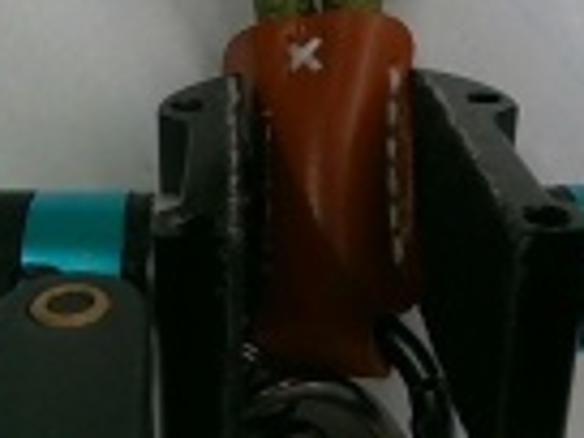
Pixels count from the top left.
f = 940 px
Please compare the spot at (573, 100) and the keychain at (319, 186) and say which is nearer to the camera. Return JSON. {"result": "keychain at (319, 186)"}
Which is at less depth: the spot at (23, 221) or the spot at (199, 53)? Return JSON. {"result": "spot at (23, 221)"}
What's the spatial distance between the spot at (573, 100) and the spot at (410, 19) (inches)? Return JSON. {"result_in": 0.9}
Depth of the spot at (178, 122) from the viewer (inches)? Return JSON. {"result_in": 3.4}
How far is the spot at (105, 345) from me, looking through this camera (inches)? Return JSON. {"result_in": 2.6}
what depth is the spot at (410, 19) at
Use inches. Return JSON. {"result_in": 4.7}
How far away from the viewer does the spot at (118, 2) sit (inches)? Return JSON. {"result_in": 4.6}
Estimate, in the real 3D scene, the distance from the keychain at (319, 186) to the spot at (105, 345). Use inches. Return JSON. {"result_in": 1.2}
